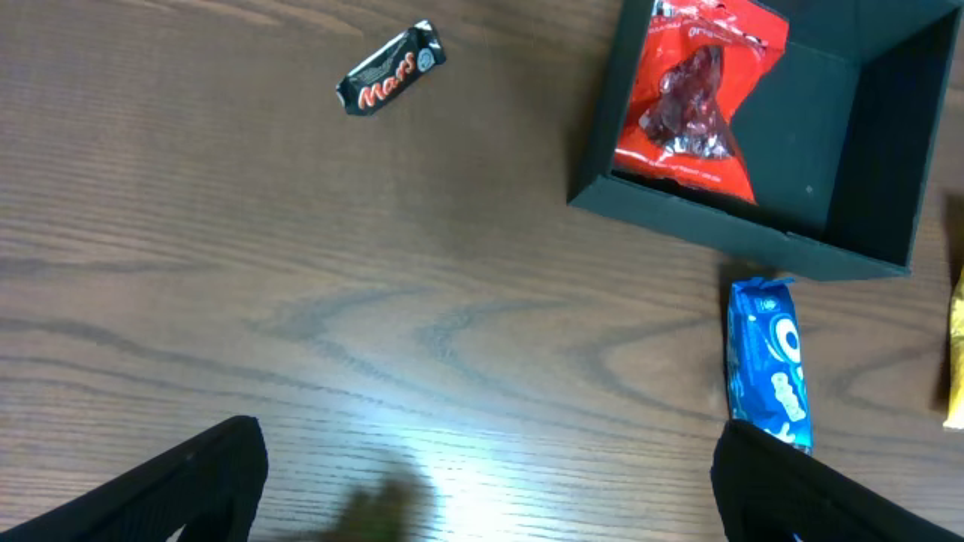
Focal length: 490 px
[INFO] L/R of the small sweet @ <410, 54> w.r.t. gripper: left
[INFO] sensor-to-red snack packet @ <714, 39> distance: 0.329m
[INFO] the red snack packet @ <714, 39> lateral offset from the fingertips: right: 0.155m
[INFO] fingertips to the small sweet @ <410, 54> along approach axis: 0.297m
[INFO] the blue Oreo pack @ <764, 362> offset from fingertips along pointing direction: 0.194m
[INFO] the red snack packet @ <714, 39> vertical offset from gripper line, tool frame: up: 0.068m
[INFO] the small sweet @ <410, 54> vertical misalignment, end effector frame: up: 0.058m
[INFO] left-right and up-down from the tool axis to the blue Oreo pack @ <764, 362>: right: 0.186m and down: 0.124m
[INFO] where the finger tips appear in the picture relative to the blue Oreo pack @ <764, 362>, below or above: below
